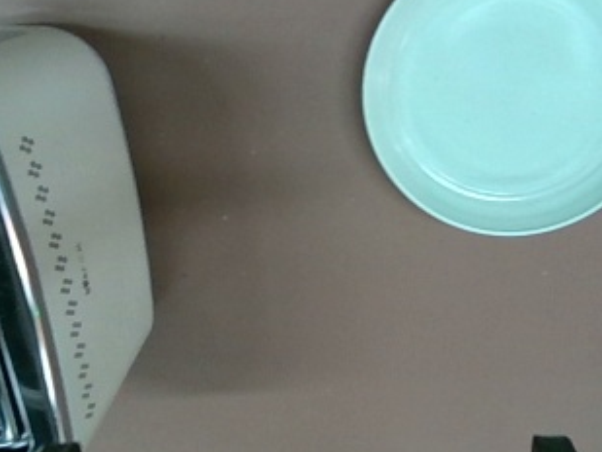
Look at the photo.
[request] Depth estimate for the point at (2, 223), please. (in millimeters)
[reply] 366 millimeters.
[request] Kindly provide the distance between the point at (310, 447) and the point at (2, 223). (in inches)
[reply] 13.8 inches.
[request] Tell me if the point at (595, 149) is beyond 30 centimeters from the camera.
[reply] Yes.
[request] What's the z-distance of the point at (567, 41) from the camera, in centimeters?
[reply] 47.3 centimeters.
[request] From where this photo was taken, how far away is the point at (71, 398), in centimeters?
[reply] 42.2 centimeters.
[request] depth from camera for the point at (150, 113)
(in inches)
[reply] 20.7 inches.
